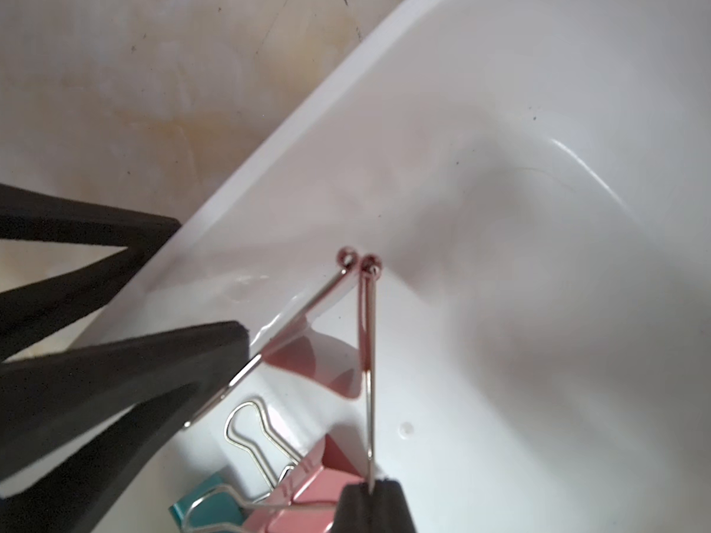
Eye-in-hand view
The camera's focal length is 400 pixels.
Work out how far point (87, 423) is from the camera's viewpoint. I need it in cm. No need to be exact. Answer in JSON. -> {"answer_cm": 8}
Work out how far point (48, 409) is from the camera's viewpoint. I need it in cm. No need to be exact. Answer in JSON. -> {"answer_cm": 7}
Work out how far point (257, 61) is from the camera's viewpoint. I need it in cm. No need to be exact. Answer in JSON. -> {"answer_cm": 17}
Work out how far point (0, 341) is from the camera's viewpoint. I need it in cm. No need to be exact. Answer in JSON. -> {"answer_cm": 12}
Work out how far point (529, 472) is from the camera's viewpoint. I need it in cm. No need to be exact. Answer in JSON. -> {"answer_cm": 14}
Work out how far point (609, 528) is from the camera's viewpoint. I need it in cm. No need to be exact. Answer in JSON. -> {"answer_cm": 13}
